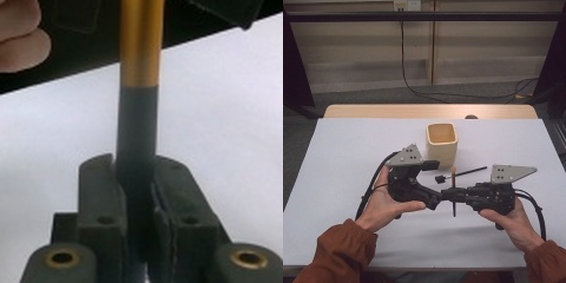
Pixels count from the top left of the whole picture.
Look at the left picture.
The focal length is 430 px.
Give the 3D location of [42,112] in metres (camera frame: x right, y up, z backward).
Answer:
(-0.106, 0.030, -0.448)

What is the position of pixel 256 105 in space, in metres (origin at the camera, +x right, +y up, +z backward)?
(0.102, 0.032, -0.403)

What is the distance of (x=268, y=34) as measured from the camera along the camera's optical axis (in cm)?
54.9

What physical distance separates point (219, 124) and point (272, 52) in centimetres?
16.7

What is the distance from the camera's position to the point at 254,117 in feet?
1.265

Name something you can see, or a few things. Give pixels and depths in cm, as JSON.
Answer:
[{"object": "brush", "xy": [142, 10], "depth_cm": 7.9}]

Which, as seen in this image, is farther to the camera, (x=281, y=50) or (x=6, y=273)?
(x=281, y=50)

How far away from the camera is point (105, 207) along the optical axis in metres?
0.081

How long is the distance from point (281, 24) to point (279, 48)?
0.081 m

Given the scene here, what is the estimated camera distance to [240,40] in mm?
546

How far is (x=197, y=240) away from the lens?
0.247ft

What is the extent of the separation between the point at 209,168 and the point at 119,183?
244mm

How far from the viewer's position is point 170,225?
7.8 centimetres

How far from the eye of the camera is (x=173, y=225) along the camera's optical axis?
7.6 centimetres

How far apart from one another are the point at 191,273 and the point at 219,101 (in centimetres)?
35.3

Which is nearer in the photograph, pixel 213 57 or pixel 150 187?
pixel 150 187

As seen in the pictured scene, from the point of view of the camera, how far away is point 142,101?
8.6cm

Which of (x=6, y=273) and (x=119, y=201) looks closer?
(x=119, y=201)
